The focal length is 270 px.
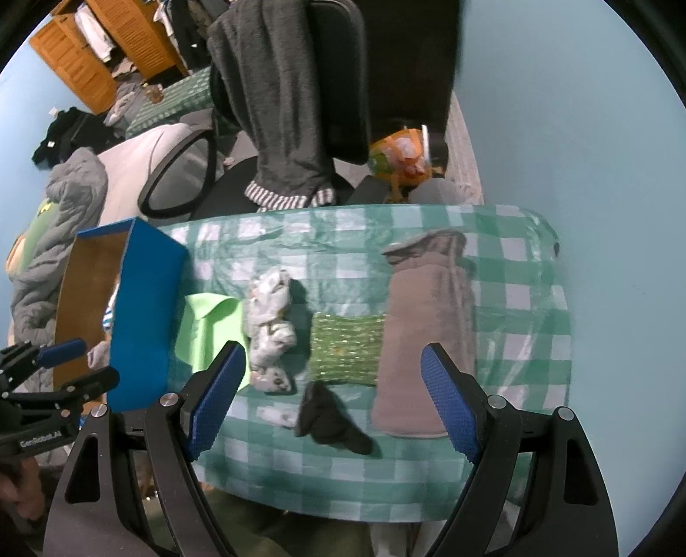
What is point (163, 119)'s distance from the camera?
1.18m

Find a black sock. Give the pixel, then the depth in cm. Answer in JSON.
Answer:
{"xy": [330, 419], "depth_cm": 23.6}

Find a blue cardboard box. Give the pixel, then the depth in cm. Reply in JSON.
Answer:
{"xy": [139, 326], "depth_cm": 26.0}

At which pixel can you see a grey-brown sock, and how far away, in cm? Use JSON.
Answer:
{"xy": [426, 334], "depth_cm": 22.5}

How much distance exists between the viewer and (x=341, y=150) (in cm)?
50.4

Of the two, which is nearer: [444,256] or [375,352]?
[444,256]

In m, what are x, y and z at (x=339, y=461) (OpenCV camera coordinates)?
(-0.002, 0.202, 0.248)

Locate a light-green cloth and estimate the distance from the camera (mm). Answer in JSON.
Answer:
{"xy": [204, 330], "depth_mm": 304}

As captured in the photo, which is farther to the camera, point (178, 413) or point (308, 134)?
point (308, 134)

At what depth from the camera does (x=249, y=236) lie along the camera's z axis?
0.35 meters

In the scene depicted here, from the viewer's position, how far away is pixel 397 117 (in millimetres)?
940

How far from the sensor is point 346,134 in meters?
0.45

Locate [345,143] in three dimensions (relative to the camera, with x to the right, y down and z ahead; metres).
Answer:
(0.006, -0.259, 0.470)

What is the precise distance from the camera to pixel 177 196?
0.99 metres

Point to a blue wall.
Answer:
[582, 126]

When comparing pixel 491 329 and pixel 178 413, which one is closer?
pixel 178 413

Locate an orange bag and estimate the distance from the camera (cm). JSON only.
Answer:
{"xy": [400, 156], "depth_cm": 77.6}

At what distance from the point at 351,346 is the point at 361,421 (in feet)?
0.28

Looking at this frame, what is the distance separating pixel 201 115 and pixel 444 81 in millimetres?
1262

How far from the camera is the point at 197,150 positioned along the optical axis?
1052 millimetres

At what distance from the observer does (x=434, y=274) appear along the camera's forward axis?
23.5 centimetres

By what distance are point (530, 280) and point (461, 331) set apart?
12.6cm

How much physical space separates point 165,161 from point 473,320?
2.492 ft
